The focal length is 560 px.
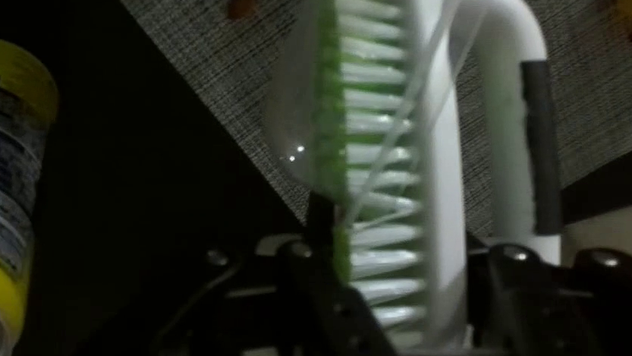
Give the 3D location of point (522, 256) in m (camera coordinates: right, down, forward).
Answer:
(0.046, 0.018, 0.131)

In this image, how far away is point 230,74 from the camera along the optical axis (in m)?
0.276

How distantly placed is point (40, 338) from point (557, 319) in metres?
0.331

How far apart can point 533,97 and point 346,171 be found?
59mm

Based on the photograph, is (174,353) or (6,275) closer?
(174,353)

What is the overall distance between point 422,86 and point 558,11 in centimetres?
21.2

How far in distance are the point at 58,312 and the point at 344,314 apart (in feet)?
0.953

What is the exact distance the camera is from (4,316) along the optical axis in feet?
0.493

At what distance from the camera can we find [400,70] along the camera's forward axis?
141 mm

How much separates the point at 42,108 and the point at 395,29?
0.520 feet

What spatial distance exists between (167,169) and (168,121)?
2.9cm

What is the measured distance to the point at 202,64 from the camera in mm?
268

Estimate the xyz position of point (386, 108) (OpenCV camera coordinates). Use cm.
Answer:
(1.7, -1.7, 13.9)

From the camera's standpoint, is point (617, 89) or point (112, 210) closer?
point (112, 210)

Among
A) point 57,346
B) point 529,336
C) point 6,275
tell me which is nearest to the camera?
point 529,336

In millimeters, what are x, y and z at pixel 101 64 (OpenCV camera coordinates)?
(-101, -53, 252)

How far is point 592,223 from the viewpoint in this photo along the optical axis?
428mm

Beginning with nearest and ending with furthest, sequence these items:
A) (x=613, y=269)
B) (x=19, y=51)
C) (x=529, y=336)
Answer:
(x=529, y=336) < (x=613, y=269) < (x=19, y=51)

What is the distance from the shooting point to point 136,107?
270 mm

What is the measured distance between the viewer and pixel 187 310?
0.336 feet

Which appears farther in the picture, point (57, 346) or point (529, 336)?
point (57, 346)

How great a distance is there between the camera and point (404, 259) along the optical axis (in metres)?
0.138

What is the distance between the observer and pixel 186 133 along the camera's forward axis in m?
0.287
